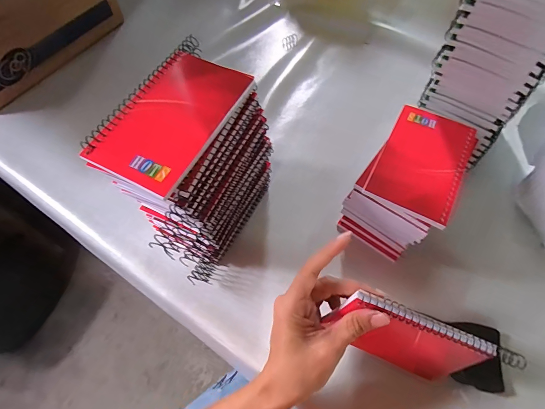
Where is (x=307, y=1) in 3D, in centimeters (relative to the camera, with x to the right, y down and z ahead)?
(6.6, -38.1, 62.0)

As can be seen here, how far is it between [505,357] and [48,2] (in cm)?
73.8

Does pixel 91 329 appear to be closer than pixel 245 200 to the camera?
No

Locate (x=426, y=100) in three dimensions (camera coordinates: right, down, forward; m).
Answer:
(0.187, -0.126, 0.403)

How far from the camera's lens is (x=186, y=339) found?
1074mm

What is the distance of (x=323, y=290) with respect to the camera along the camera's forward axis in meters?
0.28

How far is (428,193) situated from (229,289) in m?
0.23

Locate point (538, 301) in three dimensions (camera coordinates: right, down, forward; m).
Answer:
(0.288, 0.105, 0.358)

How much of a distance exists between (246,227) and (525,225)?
350 mm

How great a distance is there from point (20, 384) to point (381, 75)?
1295 mm

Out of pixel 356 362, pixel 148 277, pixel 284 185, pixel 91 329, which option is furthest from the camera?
pixel 91 329

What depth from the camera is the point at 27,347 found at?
107.0 centimetres

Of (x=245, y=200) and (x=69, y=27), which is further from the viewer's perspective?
(x=69, y=27)

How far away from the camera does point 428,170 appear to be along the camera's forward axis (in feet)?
1.08

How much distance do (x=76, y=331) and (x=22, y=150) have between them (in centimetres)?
87.2

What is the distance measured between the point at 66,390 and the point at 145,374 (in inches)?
9.50

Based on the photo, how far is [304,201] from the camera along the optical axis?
0.43m

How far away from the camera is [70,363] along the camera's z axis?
1.05 metres

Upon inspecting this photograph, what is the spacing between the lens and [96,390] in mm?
1015

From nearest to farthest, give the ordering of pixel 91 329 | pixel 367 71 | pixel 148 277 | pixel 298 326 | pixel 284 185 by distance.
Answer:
pixel 298 326 → pixel 148 277 → pixel 284 185 → pixel 367 71 → pixel 91 329

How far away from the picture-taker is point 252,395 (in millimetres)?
272

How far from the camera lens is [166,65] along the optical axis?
0.29 meters

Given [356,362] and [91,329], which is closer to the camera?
[356,362]
